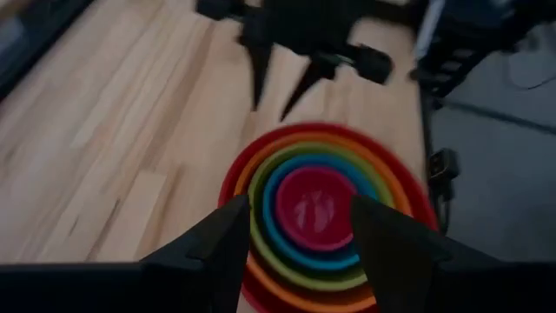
what is distance of point (313, 215) to the camera
[1] 37.0 cm [2] 10.3 cm [3] 5.5 cm [4] 19.6 cm
-> 1
what is distance of point (307, 21) to the camera
[1] 39.3 cm [2] 21.1 cm [3] 73.2 cm [4] 11.3 cm
-> 2
what is distance of point (64, 146) to the camera
[1] 42.7 cm [2] 89.4 cm
-> 1
what is distance of point (303, 110) to the camera
[1] 22.1 cm [2] 53.0 cm [3] 34.2 cm
-> 2
what is distance of point (80, 28) to the camera
[1] 54.4 cm [2] 14.6 cm [3] 7.6 cm [4] 28.2 cm
-> 1
what is distance of point (89, 205) to the camera
[1] 39.1 cm [2] 56.8 cm
-> 1
depth from camera for point (302, 16)
[1] 6.1 cm [2] 21.0 cm [3] 13.9 cm [4] 9.2 cm
-> 2
